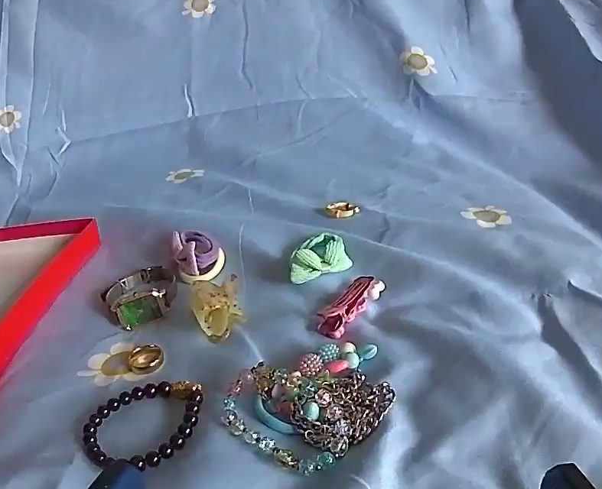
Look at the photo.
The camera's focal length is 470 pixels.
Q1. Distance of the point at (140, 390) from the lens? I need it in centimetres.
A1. 24.1

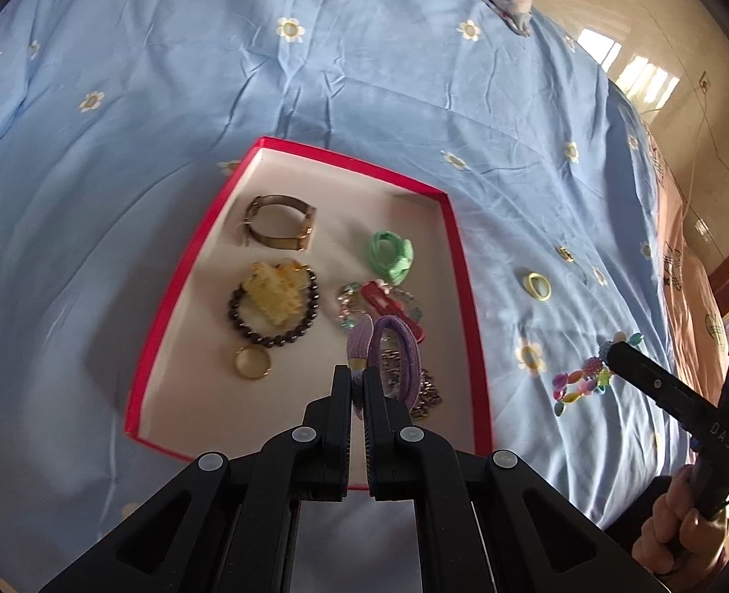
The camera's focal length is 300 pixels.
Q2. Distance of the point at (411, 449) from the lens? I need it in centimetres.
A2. 7.1

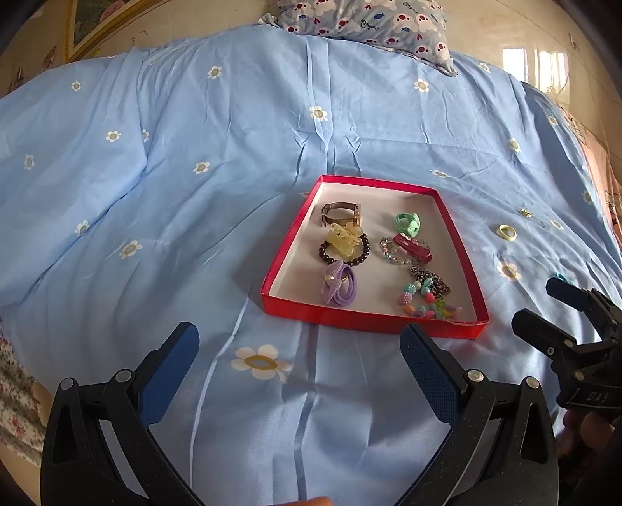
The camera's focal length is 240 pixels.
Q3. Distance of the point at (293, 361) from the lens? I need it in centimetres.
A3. 18.1

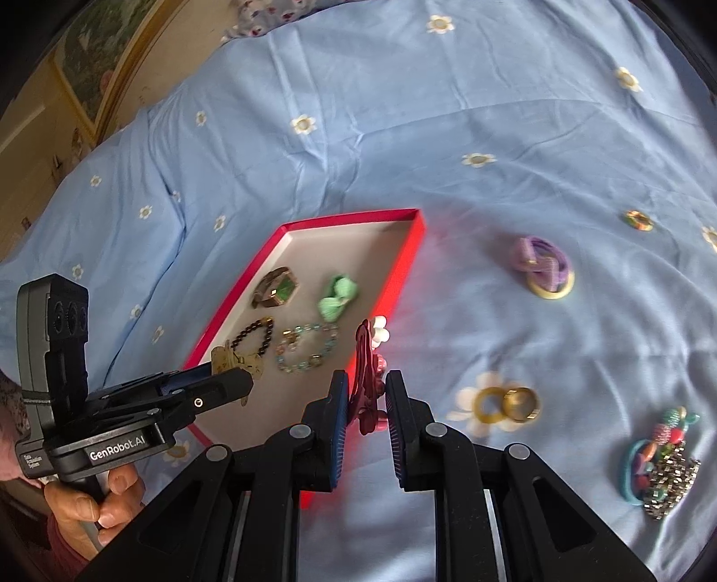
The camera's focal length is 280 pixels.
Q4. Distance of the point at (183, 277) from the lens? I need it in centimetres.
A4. 54.1

